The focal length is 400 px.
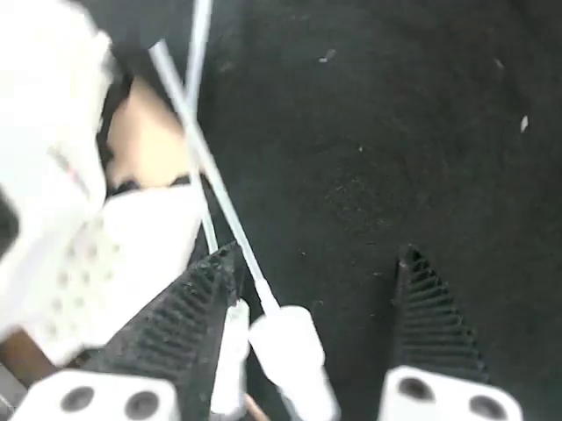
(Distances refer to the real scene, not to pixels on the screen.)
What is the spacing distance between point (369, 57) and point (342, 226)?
59 millimetres

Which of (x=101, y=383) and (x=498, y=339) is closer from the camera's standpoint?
(x=101, y=383)

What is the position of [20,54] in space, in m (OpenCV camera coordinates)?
(-0.099, -0.059, 0.155)

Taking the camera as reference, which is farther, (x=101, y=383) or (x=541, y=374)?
(x=541, y=374)

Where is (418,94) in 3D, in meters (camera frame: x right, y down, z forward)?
(0.047, -0.037, 0.132)

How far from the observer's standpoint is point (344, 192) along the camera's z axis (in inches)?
5.62

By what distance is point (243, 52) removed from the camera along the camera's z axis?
14.1cm

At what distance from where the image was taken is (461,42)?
12.7 centimetres

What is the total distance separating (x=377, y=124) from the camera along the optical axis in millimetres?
137

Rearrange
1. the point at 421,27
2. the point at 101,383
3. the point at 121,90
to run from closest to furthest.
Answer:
the point at 101,383
the point at 421,27
the point at 121,90

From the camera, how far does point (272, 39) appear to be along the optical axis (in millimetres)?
137

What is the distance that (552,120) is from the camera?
4.97 inches

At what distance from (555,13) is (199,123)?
0.396 feet

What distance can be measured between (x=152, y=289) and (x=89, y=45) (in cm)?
9.7

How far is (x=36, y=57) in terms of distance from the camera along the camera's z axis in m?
0.155

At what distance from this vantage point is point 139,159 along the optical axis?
156 mm

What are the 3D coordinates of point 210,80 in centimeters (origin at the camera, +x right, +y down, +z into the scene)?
(-2.4, -4.6, 14.5)

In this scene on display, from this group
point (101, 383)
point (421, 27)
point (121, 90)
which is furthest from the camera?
point (121, 90)

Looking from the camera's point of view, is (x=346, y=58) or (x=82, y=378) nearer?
(x=82, y=378)

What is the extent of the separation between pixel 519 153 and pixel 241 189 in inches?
3.74

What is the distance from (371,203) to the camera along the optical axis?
0.463ft

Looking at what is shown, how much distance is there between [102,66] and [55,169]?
45 millimetres

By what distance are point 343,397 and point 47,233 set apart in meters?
0.135
